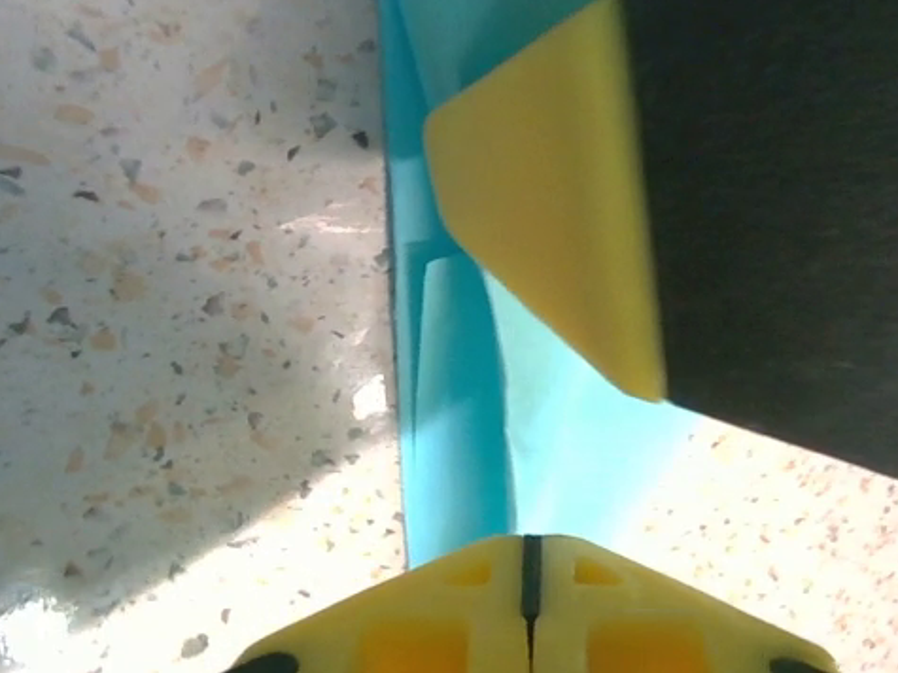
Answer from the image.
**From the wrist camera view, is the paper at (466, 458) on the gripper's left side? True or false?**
true

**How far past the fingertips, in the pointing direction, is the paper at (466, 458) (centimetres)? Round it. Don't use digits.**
three centimetres

